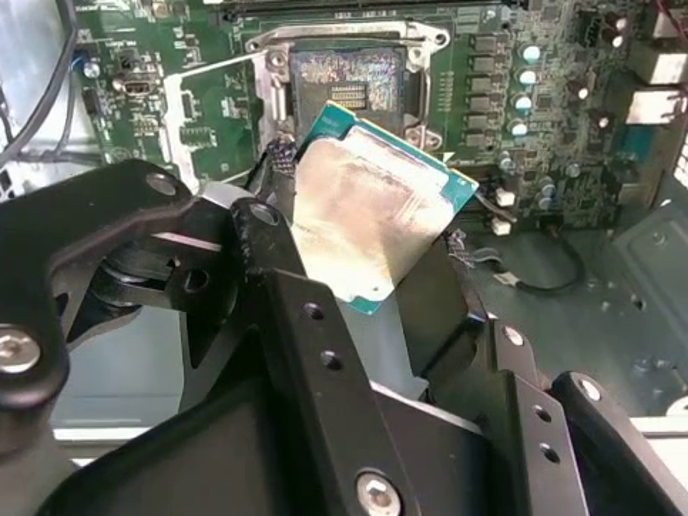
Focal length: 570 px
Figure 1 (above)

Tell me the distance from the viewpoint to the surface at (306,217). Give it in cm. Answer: around 14.6cm
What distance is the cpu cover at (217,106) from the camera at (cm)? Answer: around 30.3cm
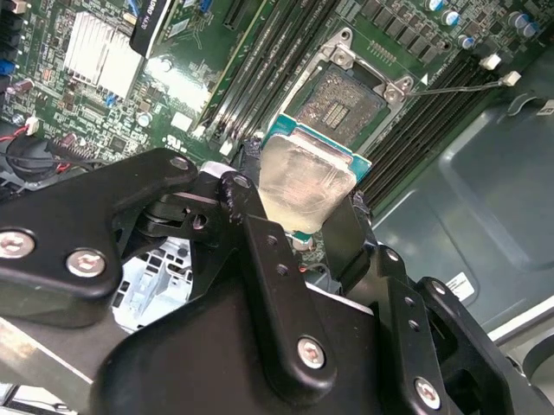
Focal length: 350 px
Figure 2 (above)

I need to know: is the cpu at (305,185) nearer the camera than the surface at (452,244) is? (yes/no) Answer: yes
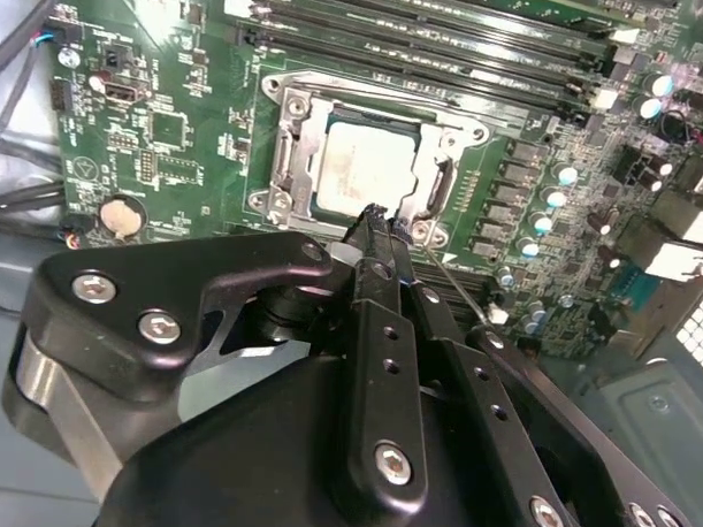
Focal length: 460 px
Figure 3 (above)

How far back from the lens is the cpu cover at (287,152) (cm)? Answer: around 20.7cm
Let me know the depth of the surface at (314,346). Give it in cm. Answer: around 11.1cm
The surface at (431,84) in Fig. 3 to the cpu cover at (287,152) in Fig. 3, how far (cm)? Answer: around 6.9cm
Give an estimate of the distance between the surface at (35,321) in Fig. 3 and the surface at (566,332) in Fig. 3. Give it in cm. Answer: around 26.8cm
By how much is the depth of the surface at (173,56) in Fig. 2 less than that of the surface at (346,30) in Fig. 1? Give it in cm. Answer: 4.4cm
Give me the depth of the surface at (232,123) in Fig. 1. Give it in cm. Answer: around 30.9cm
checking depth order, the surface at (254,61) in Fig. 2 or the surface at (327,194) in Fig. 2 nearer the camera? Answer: the surface at (327,194) in Fig. 2
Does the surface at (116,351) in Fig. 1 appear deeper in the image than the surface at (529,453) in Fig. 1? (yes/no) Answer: yes
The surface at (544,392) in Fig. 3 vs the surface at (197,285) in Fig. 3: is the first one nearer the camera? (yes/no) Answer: no
